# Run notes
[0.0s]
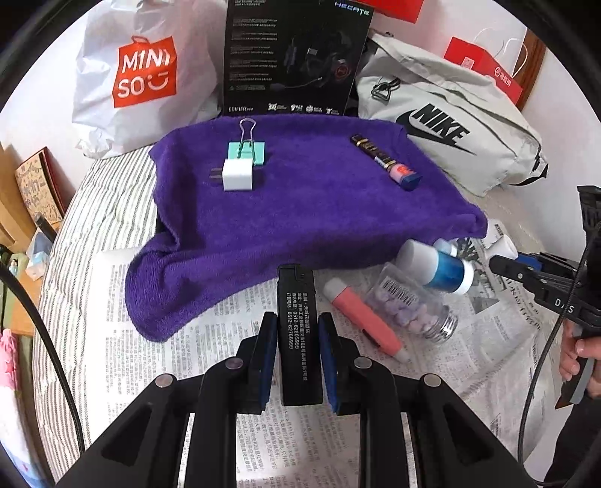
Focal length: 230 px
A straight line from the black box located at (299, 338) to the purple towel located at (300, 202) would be 147 millimeters long.
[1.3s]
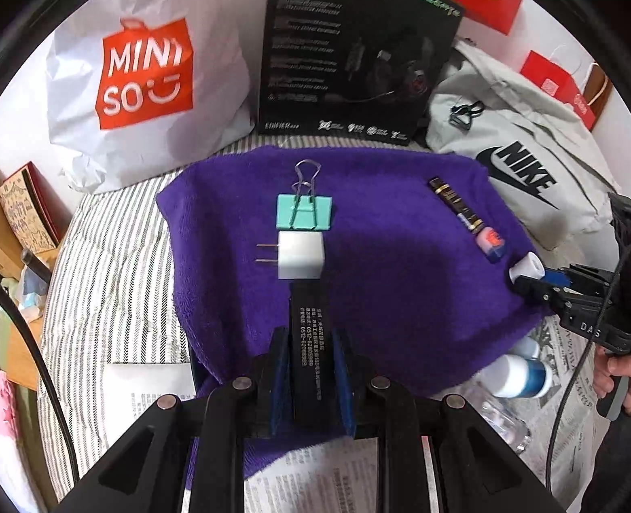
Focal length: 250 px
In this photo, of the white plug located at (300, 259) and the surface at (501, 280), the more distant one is the surface at (501, 280).
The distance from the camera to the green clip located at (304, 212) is 192 millimeters.
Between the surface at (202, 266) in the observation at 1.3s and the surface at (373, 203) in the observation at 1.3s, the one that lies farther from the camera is the surface at (373, 203) in the observation at 1.3s.
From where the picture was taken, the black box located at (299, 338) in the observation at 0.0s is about 111 millimeters away.
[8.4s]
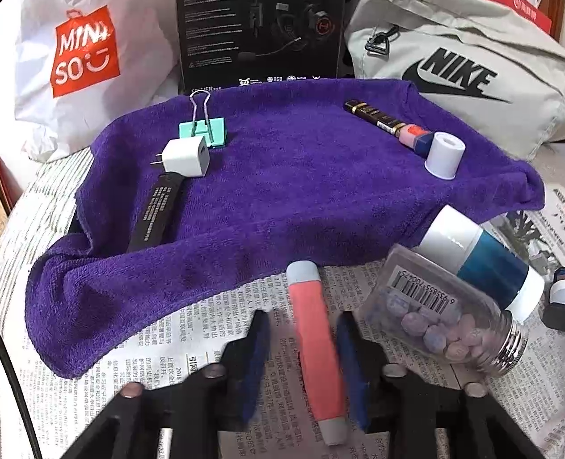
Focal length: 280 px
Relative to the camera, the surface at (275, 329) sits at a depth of 125 millimeters.
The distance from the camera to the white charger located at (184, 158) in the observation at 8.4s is 185 millimeters.
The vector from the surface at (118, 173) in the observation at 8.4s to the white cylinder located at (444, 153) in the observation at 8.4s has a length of 262 millimeters.
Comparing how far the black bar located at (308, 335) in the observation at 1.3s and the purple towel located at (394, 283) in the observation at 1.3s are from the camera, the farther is the purple towel.
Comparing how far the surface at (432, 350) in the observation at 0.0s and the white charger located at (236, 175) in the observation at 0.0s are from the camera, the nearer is the surface at (432, 350) in the observation at 0.0s.
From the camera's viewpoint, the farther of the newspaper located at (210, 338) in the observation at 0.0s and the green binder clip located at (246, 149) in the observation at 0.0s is the green binder clip.
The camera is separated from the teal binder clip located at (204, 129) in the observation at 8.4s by 226 millimeters.
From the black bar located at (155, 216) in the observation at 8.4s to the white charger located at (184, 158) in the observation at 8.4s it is 51 millimeters.
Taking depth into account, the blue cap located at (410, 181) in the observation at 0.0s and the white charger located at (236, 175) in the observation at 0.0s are 203 millimeters apart.
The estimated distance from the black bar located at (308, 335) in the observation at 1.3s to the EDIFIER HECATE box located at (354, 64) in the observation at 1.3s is 270 millimeters.
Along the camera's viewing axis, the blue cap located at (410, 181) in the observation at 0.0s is 248 millimeters out.
